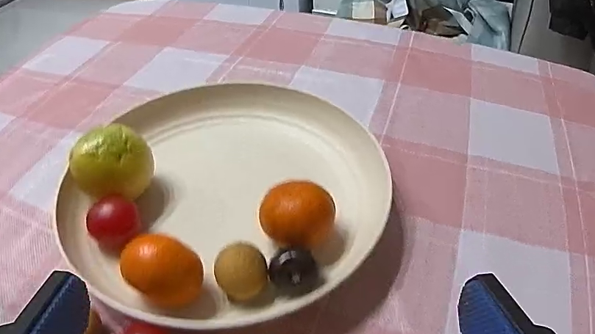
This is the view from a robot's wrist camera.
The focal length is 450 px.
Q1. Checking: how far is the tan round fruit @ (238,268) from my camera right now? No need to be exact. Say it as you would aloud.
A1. Twenty-one centimetres

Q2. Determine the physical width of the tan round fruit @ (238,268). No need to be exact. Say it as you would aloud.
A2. Three centimetres

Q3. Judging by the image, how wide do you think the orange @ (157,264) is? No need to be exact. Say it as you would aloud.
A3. Four centimetres

